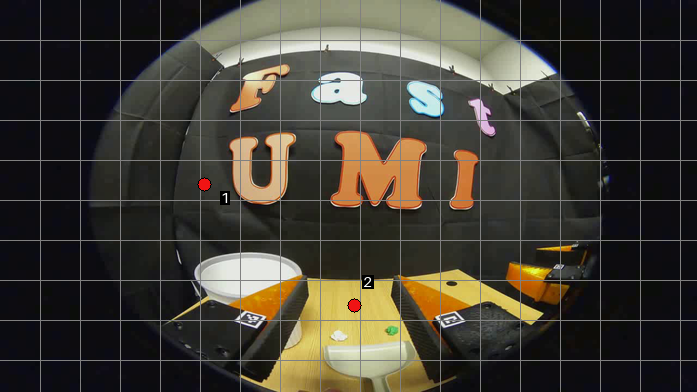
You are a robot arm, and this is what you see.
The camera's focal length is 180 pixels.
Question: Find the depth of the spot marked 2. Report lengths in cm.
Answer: 50.3 centimeters.

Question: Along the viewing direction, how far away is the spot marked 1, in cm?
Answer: 60.7 centimeters from the camera.

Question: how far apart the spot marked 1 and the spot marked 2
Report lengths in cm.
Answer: ~85.7 centimeters

